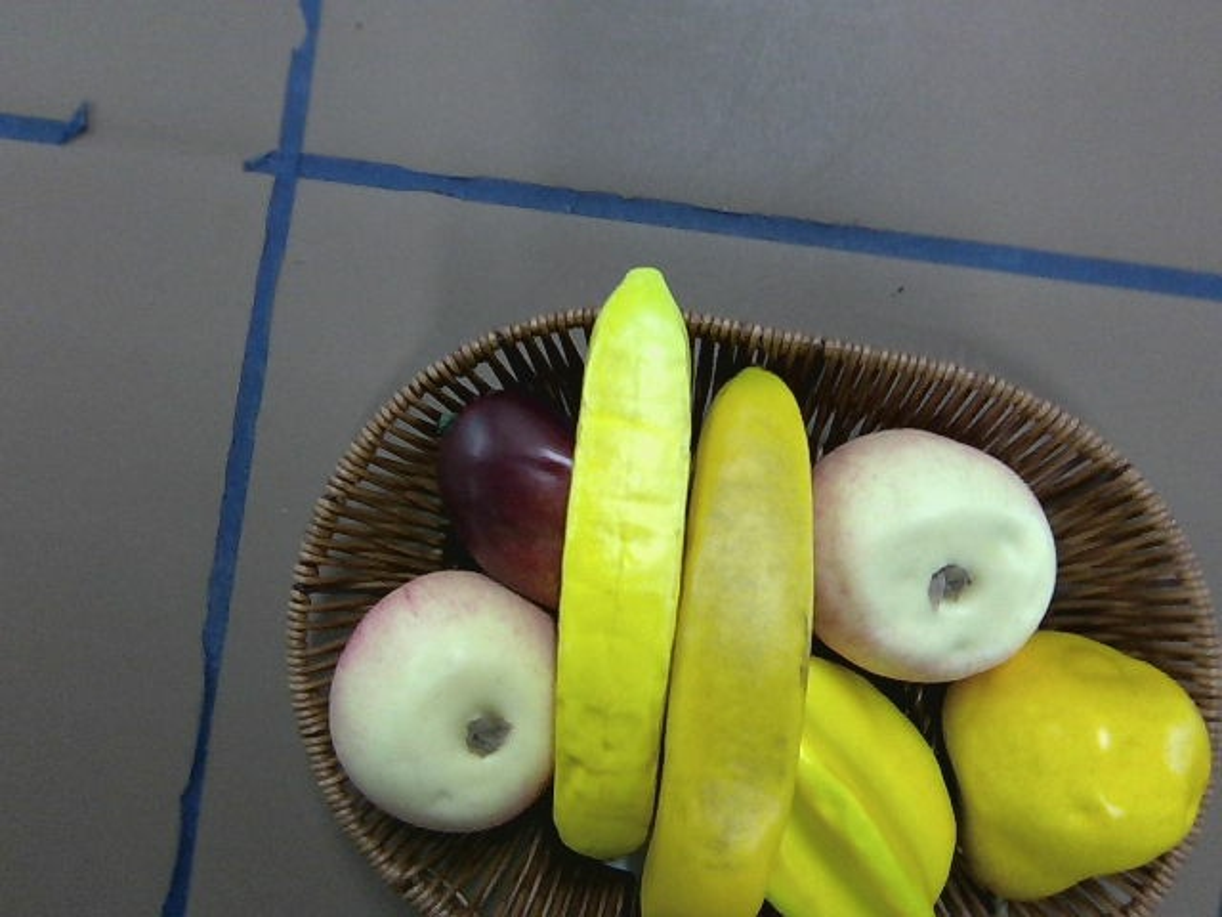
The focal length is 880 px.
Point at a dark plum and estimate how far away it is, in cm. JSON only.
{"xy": [512, 488], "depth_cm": 28.1}
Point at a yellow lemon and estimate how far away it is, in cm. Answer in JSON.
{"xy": [1070, 767], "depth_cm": 25.3}
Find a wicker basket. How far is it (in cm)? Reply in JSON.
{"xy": [384, 518], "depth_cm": 32.1}
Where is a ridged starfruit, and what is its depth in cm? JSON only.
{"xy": [869, 805], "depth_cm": 26.5}
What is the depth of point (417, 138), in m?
0.344
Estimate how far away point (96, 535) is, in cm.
35.5
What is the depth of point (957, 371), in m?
0.287
